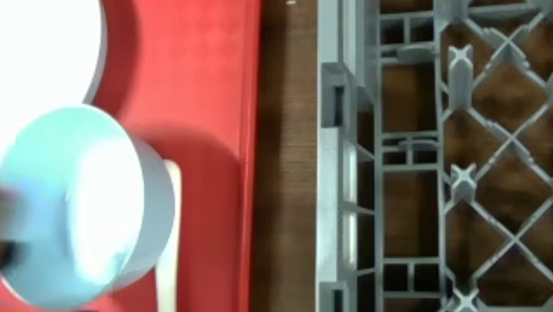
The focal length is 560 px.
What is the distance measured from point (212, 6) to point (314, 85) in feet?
0.297

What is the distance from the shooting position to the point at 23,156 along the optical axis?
1.199 feet

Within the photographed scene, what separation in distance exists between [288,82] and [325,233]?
0.149 metres

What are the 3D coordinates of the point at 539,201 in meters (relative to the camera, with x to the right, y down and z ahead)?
(0.146, 0.025, 0.295)

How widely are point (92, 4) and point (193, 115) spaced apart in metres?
0.103

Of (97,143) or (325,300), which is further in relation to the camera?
(97,143)

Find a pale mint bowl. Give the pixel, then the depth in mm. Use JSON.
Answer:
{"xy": [80, 207], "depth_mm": 390}

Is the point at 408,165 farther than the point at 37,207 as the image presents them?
No

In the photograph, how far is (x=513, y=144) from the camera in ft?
0.958

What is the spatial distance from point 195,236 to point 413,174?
0.142 metres

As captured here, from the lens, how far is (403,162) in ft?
1.044

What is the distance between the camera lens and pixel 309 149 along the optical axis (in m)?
0.349

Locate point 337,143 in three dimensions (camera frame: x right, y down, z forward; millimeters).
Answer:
(27, -5, 241)

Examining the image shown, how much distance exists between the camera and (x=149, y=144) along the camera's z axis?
381 millimetres

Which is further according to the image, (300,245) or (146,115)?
(146,115)

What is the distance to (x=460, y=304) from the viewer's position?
0.288 meters

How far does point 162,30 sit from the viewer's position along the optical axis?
39.2 cm

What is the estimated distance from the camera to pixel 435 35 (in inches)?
12.49
